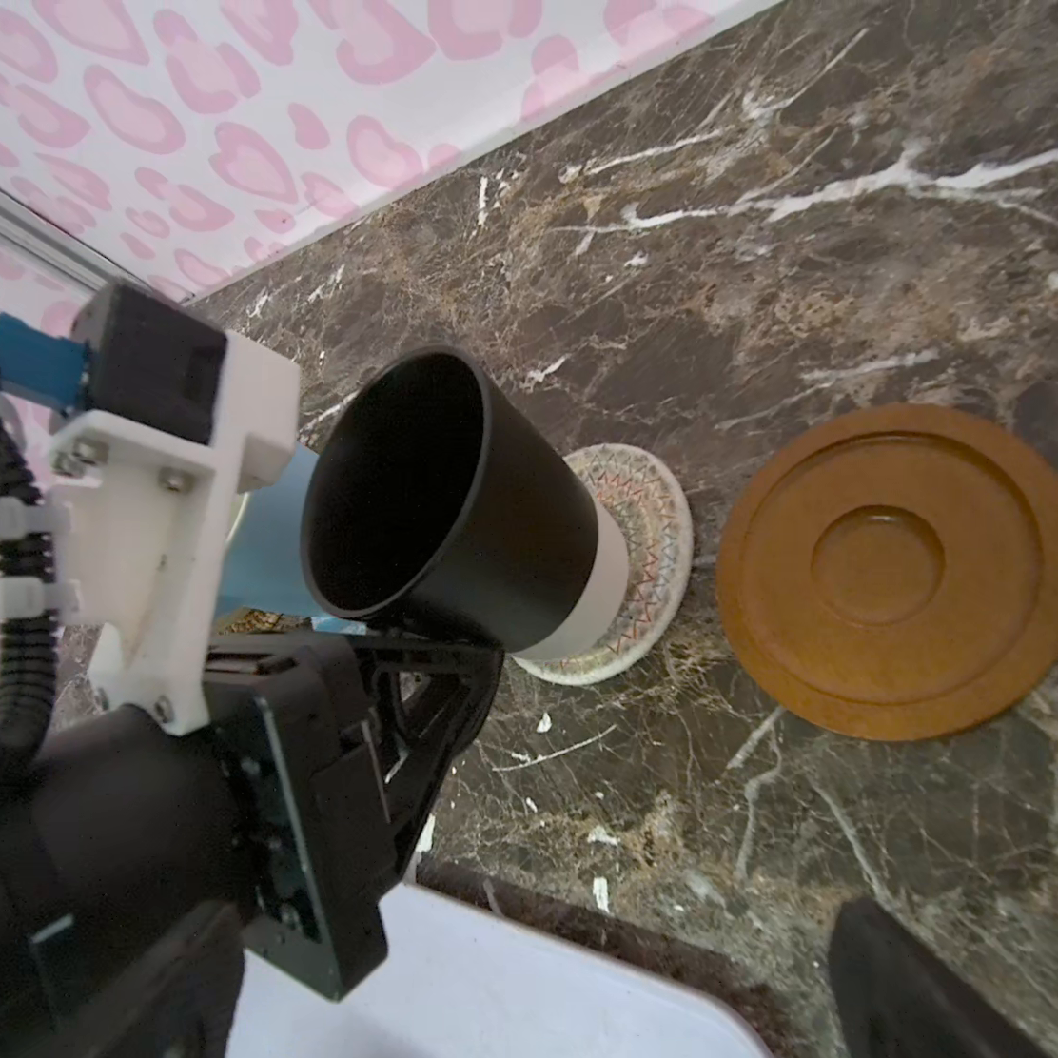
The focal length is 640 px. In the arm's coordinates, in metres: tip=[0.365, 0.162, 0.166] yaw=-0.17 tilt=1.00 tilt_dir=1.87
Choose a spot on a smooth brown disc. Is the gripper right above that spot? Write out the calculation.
Smooth brown disc: pixel (897, 570)
Where the gripper would land: (800, 883)
Offset right in the image ≈ 0.048 m
Offset up in the image ≈ 0.090 m
Image right, in the arm's axes = (cos(yaw), sin(yaw)) = (cos(-0.17), sin(-0.17)) = (0.986, -0.169)
Image up, in the arm's axes = (-sin(yaw), cos(yaw)) = (0.169, 0.986)
Move = offset right * image right + offset up * image up = 0.048 * (0.986, -0.169) + 0.090 * (0.169, 0.986) = (0.063, 0.081) m
New position = tip + move = (0.365, 0.162) + (0.063, 0.081) = (0.428, 0.243) m
Distance to move = sqrt(0.063^2 + 0.081^2) = 0.103 m
Lined up (within 0.02 m)? 0.103 >= 0.02, so no
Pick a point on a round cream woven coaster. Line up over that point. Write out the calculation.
Round cream woven coaster: pixel (649, 555)
Where the gripper would land: (800, 883)
Offset right in the image ≈ -0.041 m
Offset up in the image ≈ 0.118 m
Image right, in the arm's axes = (cos(yaw), sin(yaw)) = (cos(-0.17), sin(-0.17)) = (0.986, -0.169)
Image up, in the arm's axes = (-sin(yaw), cos(yaw)) = (0.169, 0.986)
Move = offset right * image right + offset up * image up = -0.041 * (0.986, -0.169) + 0.118 * (0.169, 0.986) = (-0.020, 0.123) m
New position = tip + move = (0.365, 0.162) + (-0.020, 0.123) = (0.345, 0.285) m
Distance to move = sqrt((-0.020)^2 + 0.123^2) = 0.125 m
Lined up already (within 0.02 m)? 0.125 >= 0.02, so no
